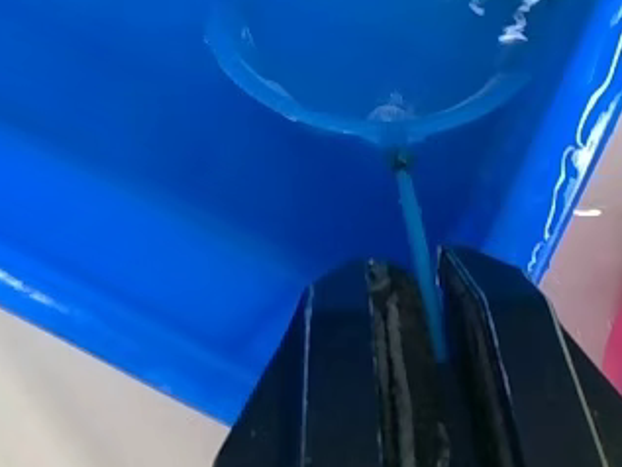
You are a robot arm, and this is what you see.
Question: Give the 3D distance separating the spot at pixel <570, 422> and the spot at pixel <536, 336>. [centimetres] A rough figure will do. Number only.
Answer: 1

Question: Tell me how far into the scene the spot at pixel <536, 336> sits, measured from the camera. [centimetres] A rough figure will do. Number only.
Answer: 7

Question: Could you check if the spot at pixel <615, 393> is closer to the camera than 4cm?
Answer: No.

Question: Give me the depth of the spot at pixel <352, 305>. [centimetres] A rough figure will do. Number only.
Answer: 8

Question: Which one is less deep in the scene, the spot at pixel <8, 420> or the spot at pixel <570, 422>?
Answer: spot at pixel <570, 422>

